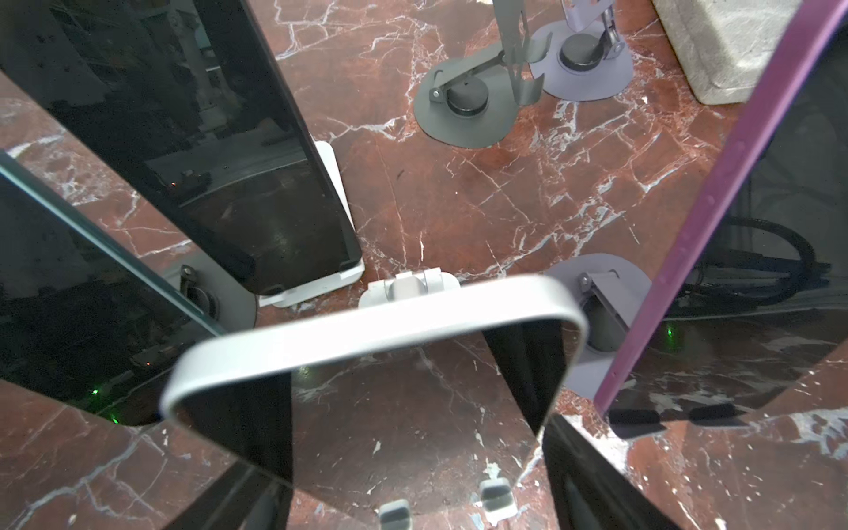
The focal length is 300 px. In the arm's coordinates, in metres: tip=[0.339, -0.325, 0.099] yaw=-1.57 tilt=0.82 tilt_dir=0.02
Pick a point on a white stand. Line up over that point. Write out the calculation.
White stand: at (342, 278)
Spot straight below the gripper: (426, 408)
Gap right in the picture ≈ -0.052 m
Gap up in the picture ≈ 0.072 m
Picture right, in the arm's axes = (cos(yaw), sin(yaw)) = (cos(-1.57), sin(-1.57)) = (0.001, -1.000)
Picture up, in the arm's axes = (-sin(yaw), cos(yaw)) = (1.000, 0.001)
Move = gap right * picture right + gap up * picture up = -0.052 * (0.001, -1.000) + 0.072 * (1.000, 0.001) = (0.072, 0.052) m
New position = tip + move = (0.339, -0.325) + (0.072, 0.052) = (0.411, -0.273) m
Length of the move = sqrt(0.072^2 + 0.052^2) = 0.089 m
Lined up before the move (within 0.02 m)? 0.089 >= 0.02, so no
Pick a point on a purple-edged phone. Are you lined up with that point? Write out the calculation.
Purple-edged phone: at (743, 315)
Spot straight below the gripper: (426, 408)
Gap right in the picture ≈ 0.097 m
Gap up in the picture ≈ 0.031 m
Picture right, in the arm's axes = (cos(yaw), sin(yaw)) = (cos(-1.57), sin(-1.57)) = (0.001, -1.000)
Picture up, in the arm's axes = (-sin(yaw), cos(yaw)) = (1.000, 0.001)
Move = gap right * picture right + gap up * picture up = 0.097 * (0.001, -1.000) + 0.031 * (1.000, 0.001) = (0.031, -0.097) m
New position = tip + move = (0.339, -0.325) + (0.031, -0.097) = (0.370, -0.422) m
Length of the move = sqrt(0.031^2 + (-0.097)^2) = 0.102 m
Lined up (within 0.02 m)? 0.102 >= 0.02, so no
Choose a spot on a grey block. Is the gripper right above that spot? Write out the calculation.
Grey block: at (725, 35)
Spot straight below the gripper: (426, 408)
Gap right in the picture ≈ 0.209 m
Gap up in the picture ≈ 0.222 m
Picture right, in the arm's axes = (cos(yaw), sin(yaw)) = (cos(-1.57), sin(-1.57)) = (0.001, -1.000)
Picture up, in the arm's axes = (-sin(yaw), cos(yaw)) = (1.000, 0.001)
Move = gap right * picture right + gap up * picture up = 0.209 * (0.001, -1.000) + 0.222 * (1.000, 0.001) = (0.222, -0.209) m
New position = tip + move = (0.339, -0.325) + (0.222, -0.209) = (0.561, -0.534) m
Length of the move = sqrt(0.222^2 + (-0.209)^2) = 0.305 m
Lined up (within 0.02 m)? 0.305 >= 0.02, so no
